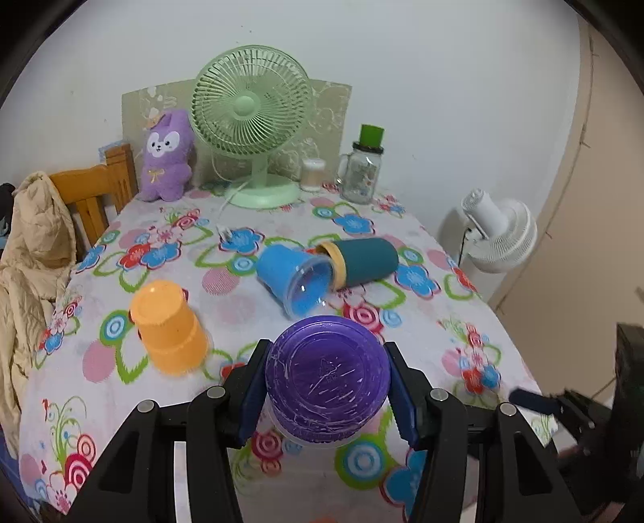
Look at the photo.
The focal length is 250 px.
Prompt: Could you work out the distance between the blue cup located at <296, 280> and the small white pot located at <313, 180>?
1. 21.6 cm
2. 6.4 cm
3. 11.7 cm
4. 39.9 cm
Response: 4

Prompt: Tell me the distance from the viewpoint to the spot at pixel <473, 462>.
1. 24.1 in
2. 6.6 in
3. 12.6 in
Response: 2

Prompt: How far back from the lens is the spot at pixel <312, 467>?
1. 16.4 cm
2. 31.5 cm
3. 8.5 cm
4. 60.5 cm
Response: 1

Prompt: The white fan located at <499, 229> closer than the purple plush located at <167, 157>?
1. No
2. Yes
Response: 1

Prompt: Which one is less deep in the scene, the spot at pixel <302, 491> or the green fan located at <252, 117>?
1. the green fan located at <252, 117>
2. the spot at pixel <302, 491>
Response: 2

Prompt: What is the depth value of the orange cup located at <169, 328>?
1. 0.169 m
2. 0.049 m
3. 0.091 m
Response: 1

